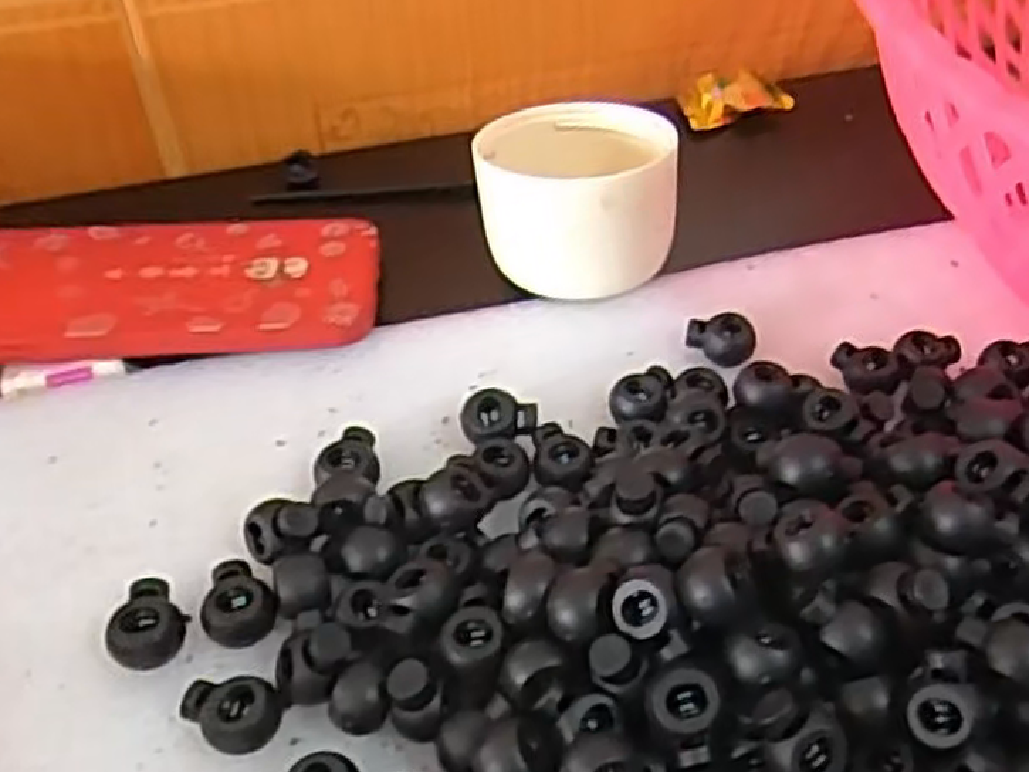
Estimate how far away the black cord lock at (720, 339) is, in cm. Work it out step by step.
Edges: (684, 339), (756, 339)
Real span ≈ 2.4 cm
Span in pixels = 756 − 684 = 72 px
Focal length ≈ 1090 px
Depth = focal length × real span ÷ span in pixels = 1090 × 2.4 ÷ 72 = 36.3 cm
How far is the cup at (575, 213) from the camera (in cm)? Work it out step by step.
Edges: (478, 200), (678, 200)
Real span ≈ 6.8 cm
Span in pixels = 678 − 478 = 200 px
Depth = focal length × real span ÷ span in pixels = 1090 × 6.8 ÷ 200 = 37.1 cm
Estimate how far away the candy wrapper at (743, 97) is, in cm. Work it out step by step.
Edges: (686, 121), (791, 95)
Real span ≈ 4.6 cm
Span in pixels = √((791 − 686)² + (121 − 95)²) = 108 px
Depth = focal length × real span ÷ span in pixels = 1090 × 4.6 ÷ 108 = 46.4 cm
